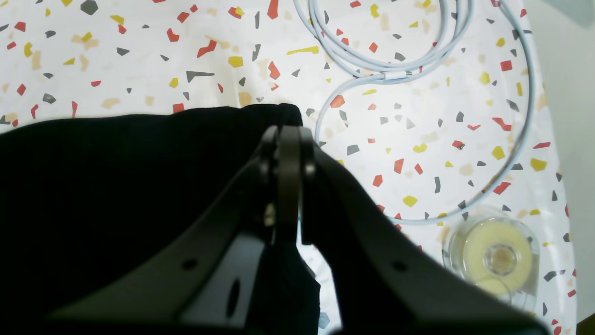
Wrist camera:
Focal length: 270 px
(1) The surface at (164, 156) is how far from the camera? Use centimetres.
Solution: Its depth is about 22.2 centimetres.
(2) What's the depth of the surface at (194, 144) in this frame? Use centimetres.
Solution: About 22.4 centimetres.
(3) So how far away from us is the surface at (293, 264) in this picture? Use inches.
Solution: I'd say 8.5 inches.
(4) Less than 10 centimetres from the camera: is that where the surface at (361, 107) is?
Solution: no
